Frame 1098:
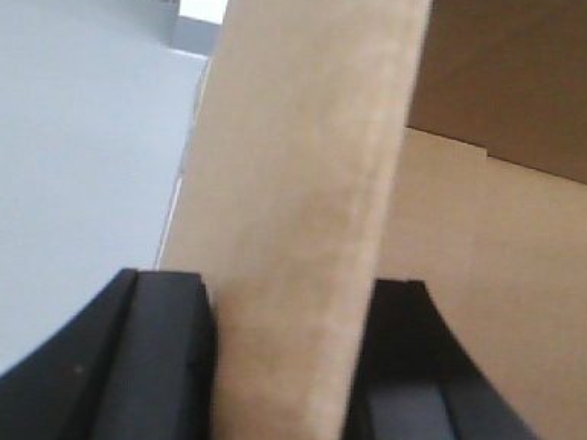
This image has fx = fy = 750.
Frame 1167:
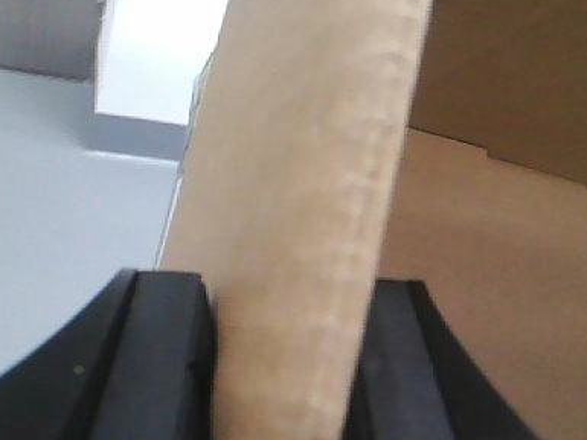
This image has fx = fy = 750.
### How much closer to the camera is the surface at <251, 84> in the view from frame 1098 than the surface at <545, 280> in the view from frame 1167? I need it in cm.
22.3

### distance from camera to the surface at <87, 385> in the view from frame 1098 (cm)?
8.1

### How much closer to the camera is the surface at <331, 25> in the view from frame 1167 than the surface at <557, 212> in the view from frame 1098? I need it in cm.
27.8

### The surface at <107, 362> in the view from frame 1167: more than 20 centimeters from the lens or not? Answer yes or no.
no

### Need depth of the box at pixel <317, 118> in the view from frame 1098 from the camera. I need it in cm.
9.2

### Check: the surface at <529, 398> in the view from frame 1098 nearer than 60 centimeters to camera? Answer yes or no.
yes

